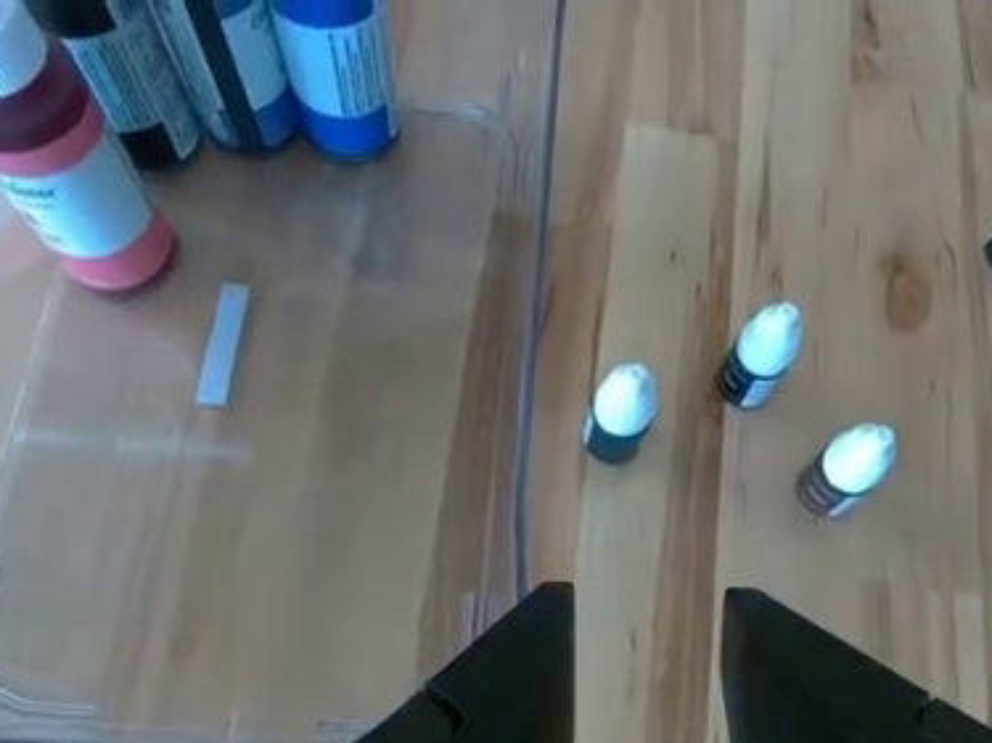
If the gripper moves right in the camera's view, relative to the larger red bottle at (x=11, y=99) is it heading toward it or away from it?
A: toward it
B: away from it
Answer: B
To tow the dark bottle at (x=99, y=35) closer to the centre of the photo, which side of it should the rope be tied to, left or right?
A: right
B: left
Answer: A
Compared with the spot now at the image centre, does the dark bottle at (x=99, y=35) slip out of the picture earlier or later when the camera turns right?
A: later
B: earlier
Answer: B
